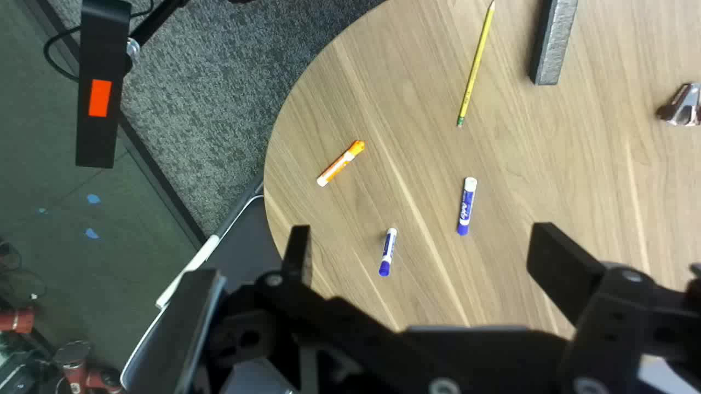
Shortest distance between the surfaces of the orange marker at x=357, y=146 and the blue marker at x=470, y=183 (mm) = 186
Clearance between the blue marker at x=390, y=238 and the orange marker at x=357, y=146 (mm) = 150
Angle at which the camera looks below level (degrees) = 54
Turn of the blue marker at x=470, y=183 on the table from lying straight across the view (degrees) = 89
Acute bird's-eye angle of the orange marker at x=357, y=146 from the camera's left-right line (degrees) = 49
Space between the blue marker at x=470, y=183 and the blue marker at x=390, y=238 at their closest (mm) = 111
